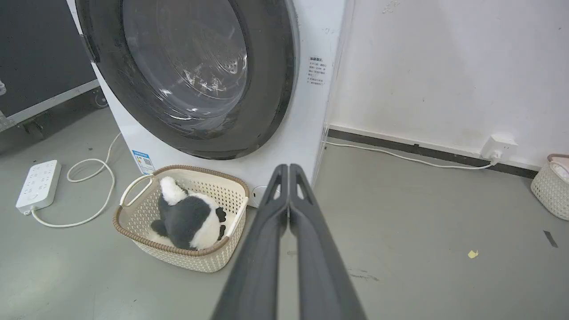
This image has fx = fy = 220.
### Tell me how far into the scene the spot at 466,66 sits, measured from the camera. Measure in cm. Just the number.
74

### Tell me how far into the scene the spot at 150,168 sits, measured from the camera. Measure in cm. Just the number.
74

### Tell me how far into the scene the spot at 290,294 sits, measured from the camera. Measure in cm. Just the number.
54

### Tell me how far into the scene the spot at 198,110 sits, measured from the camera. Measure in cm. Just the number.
55

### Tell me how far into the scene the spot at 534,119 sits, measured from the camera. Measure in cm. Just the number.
77

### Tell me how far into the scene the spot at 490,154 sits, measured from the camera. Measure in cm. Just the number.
87

